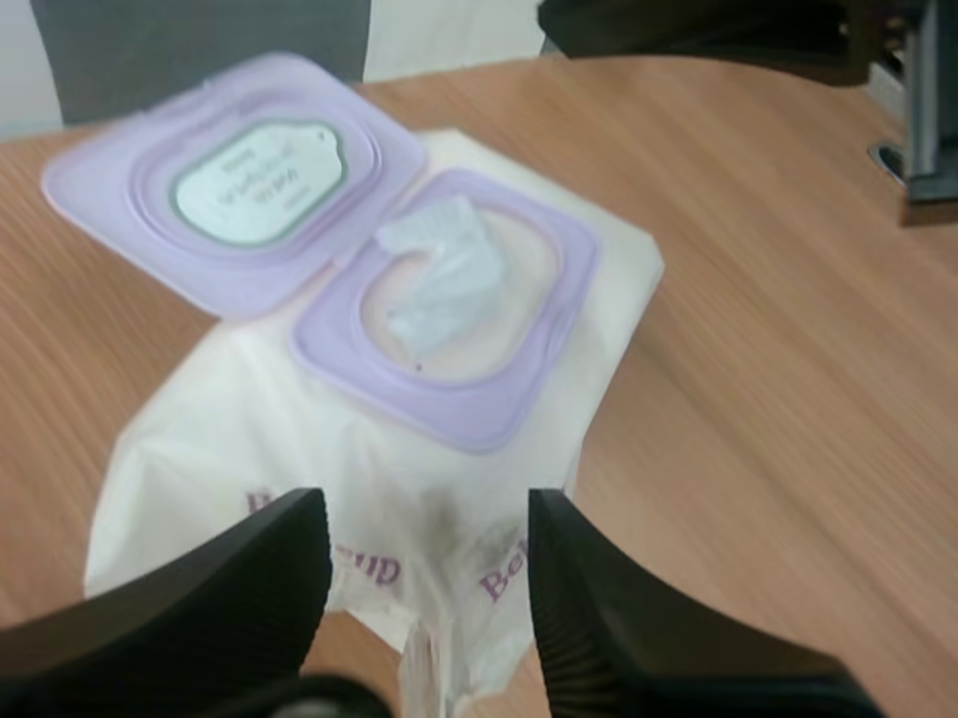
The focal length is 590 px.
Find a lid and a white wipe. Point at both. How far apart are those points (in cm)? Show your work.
Lid: at (231, 190), depth: about 17.3 cm
White wipe: at (457, 295), depth: about 17.4 cm
Offset in the image plane: about 7.4 cm
Depth offset = 17.4 - 17.3 = 0.1 cm
Straight-line distance = sqrt(offset in the image plane^2 + depth offset^2) = sqrt(7.4^2 + 0.1^2) = 7.4 cm
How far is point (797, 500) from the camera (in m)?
0.284
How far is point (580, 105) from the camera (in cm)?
40.8
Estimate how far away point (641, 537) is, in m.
0.244
